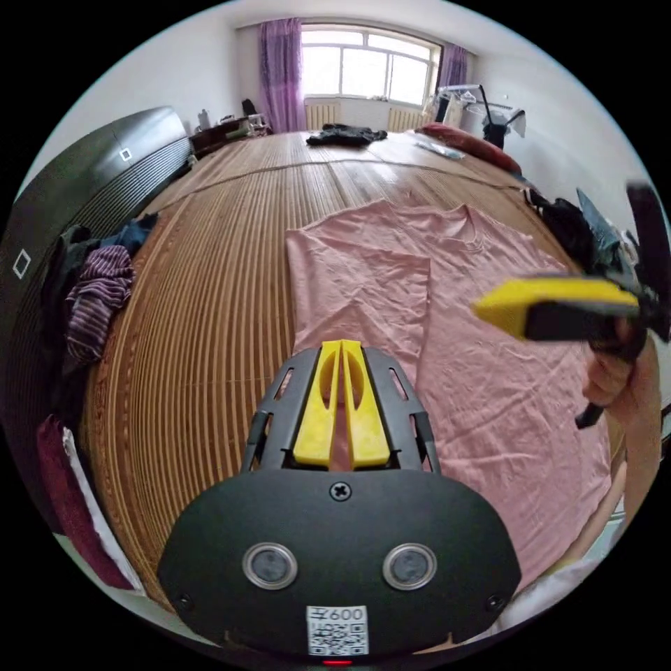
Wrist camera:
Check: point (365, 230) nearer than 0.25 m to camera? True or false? False
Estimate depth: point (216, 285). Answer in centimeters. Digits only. 28.7
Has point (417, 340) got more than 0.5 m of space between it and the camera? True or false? False
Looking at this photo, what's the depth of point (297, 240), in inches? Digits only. 12.1
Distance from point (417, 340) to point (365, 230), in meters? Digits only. 0.226
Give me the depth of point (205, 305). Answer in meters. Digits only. 0.270
